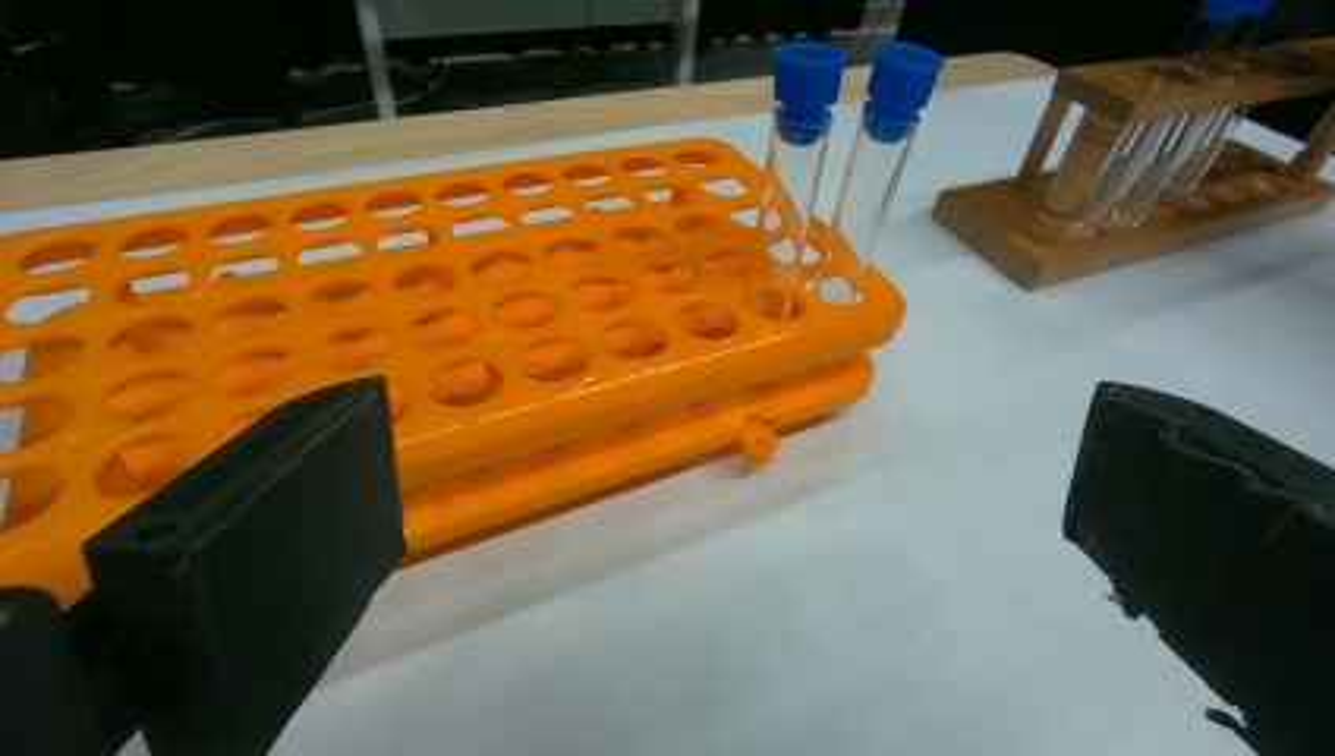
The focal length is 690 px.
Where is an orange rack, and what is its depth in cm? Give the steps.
Pixel: (391, 332)
Endpoints: (20, 423), (903, 301)
Apparent size = √((903 − 20)² + (423 − 301)²) = 891 px
Real size ≈ 22.5 cm
Distance from the camera = focal length × real size ÷ apparent size = 690 × 22.5 ÷ 891 = 17.4 cm
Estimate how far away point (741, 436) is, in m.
0.204
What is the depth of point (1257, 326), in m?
0.299
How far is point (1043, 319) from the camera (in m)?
0.290
